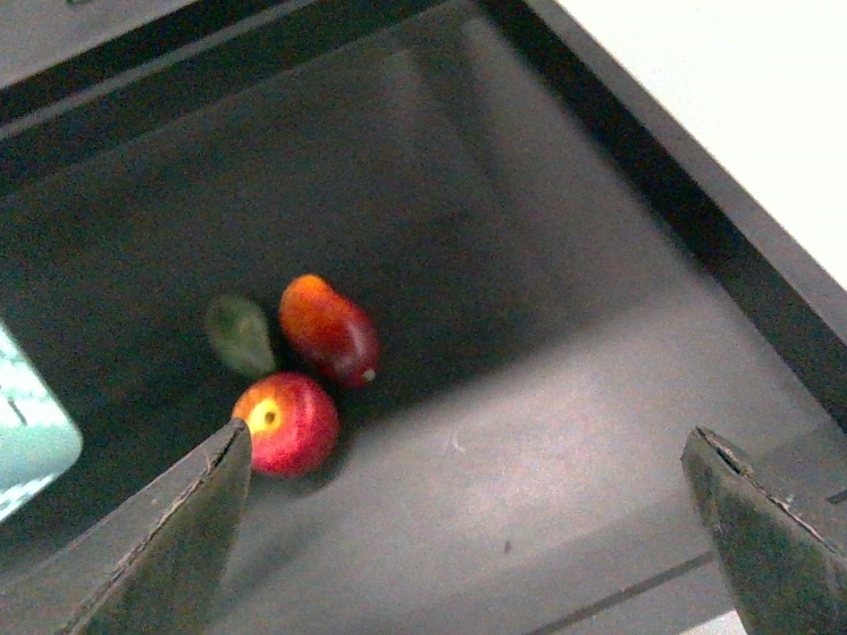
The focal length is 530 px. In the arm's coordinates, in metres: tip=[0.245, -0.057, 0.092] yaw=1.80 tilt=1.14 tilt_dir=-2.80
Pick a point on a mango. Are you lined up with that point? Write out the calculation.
Mango: at (328, 328)
Spot straight below the gripper: (532, 616)
Gap right in the image ≈ -0.138 m
Gap up in the image ≈ 0.200 m
Image right, in the arm's axes = (cos(yaw), sin(yaw)) = (cos(1.80), sin(1.80)) = (-0.227, 0.974)
Image up, in the arm's axes = (-sin(yaw), cos(yaw)) = (-0.974, -0.227)
Move = gap right × image right + gap up × image up = -0.138 × (-0.227, 0.974) + 0.200 × (-0.974, -0.227) = (-0.163, -0.180) m
New position = tip + move = (0.245, -0.057) + (-0.163, -0.180) = (0.082, -0.237) m
Distance to move = √((-0.163)² + (-0.180)²) = 0.243 m
Lined up (within 0.02 m)? 0.243 ≥ 0.02, so no
